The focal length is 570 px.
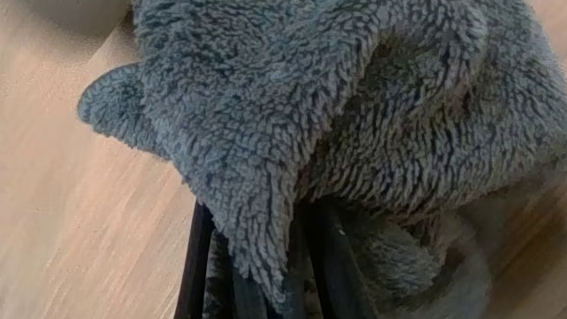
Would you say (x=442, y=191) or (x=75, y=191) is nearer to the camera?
(x=442, y=191)

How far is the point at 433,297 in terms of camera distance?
174mm

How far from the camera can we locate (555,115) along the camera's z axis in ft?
0.517

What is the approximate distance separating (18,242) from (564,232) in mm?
394

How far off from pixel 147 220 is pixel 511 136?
24.5 centimetres

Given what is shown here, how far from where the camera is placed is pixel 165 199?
0.336 m

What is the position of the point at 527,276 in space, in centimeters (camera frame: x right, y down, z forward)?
(9.4, 4.6, 23.4)

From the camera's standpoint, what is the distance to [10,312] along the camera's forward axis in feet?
1.536

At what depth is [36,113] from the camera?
1.381 feet

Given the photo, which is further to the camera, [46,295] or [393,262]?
[46,295]

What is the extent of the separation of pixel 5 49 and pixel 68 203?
0.497ft

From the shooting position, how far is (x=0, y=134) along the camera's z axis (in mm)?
460

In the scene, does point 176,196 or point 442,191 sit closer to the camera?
point 442,191

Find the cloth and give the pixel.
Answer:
(334, 52)

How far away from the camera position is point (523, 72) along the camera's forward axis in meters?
0.154

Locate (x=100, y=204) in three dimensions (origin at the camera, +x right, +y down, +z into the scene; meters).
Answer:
(-0.123, 0.030, 0.374)

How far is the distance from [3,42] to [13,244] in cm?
16.8

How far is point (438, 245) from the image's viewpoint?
166 mm
